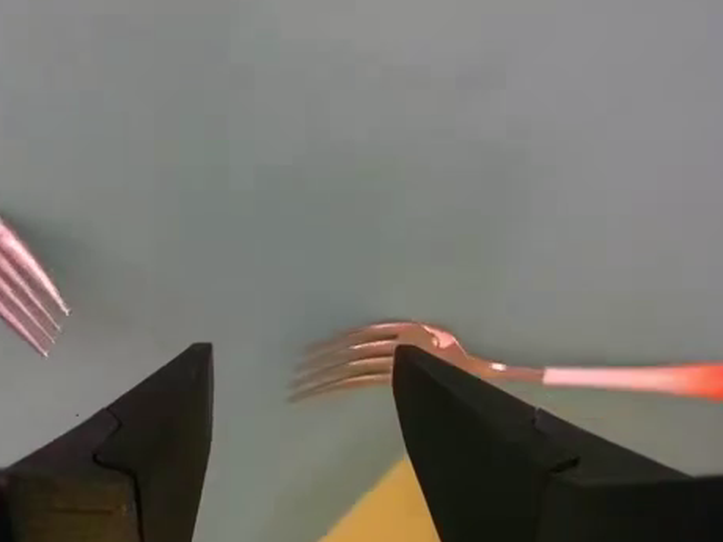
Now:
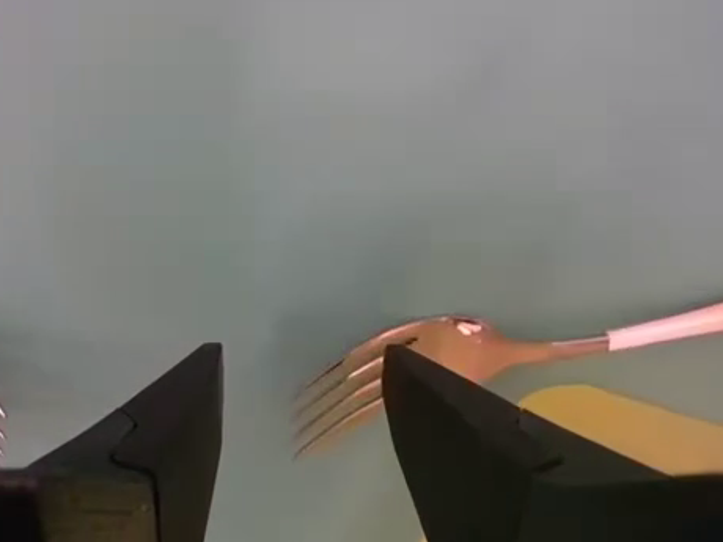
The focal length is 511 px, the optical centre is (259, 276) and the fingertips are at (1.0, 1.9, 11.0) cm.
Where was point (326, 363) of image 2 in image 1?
[321, 338]
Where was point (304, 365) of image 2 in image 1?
[302, 333]
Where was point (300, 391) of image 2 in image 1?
[302, 351]
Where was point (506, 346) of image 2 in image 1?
[463, 357]
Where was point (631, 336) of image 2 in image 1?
[564, 376]
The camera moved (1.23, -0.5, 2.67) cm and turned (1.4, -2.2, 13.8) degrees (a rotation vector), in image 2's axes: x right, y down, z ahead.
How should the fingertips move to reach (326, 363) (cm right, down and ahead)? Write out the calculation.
Same point in image 1: (321, 338)
Lens distortion: small
With the camera's turn undone = (321, 338) rotated by (-1.4, 2.2, -13.8) degrees = (356, 332)
Shift in y = 332 - 363 = -31 px
Pixels from centre = 332 - 276 = 56 px
Depth = (focal length × move down - pixels from centre × move ahead) / shift = (511 × (-0.5) - 56 × 2.67) / (-31) = (-255.5 - 149.52) / (-31) = -405.02 / (-31) = 13.1 cm
Right of the camera = (x - centre x) × depth / focal length = (326 - 259) × 13.1 / 511 = 1.7 cm
Down from the camera = (y - centre y) × depth / focal length = (363 - 276) × 13.1 / 511 = 2.2 cm
Offset = (right, down, depth) - fingertips = (1.7, 2.2, 13.1) - (1.0, 1.9, 11.0) = (0.7, 0.3, 2.1) cm
Between the fingers? no
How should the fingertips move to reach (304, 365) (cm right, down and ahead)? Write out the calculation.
Same point in image 1: (302, 333)
Lens distortion: small
With the camera's turn undone = (302, 333) rotated by (-1.4, 2.2, -13.8) degrees = (336, 331)
Shift in y = 331 - 365 = -34 px
Pixels from centre = 331 - 276 = 55 px
Depth = (focal length × move down - pixels from centre × move ahead) / shift = (511 × (-0.5) - 55 × 2.67) / (-34) = (-255.5 - 146.85) / (-34) = -402.35 / (-34) = 11.8 cm
Right of the camera = (x - centre x) × depth / focal length = (304 - 259) × 11.8 / 511 = 1.0 cm
Down from the camera = (y - centre y) × depth / focal length = (365 - 276) × 11.8 / 511 = 2.1 cm
Offset = (right, down, depth) - fingertips = (1.0, 2.1, 11.8) - (1.0, 1.9, 11.0) = (0.0, 0.2, 0.8) cm
Between the fingers? maybe
